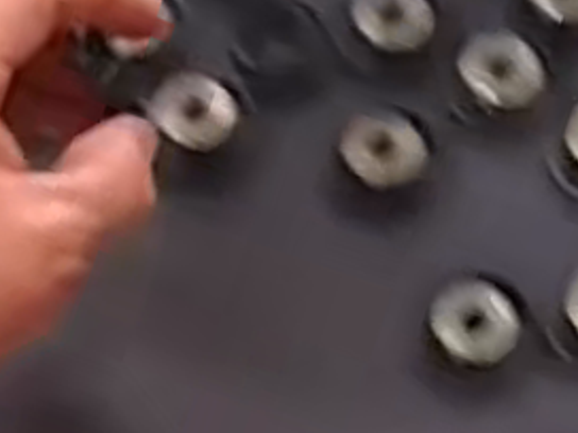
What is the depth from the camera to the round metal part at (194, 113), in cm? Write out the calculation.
Edges: (147, 114), (241, 114)
Real size across the line of sight ≈ 2.7 cm
Size in pixels = 241 − 147 = 94 px
Focal length ≈ 1490 px
Distance = focal length × real size / size in pixels = 1490 × 2.7 / 94 = 42.8 cm
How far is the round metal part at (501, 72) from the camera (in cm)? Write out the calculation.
Edges: (455, 71), (546, 71)
Real size across the line of sight ≈ 2.6 cm
Size in pixels = 546 − 455 = 91 px
Distance = focal length × real size / size in pixels = 1490 × 2.6 / 91 = 42.6 cm
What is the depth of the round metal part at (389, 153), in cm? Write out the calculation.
Edges: (336, 152), (431, 152)
Real size across the line of sight ≈ 2.7 cm
Size in pixels = 431 − 336 = 95 px
Distance = focal length × real size / size in pixels = 1490 × 2.7 / 95 = 42.3 cm
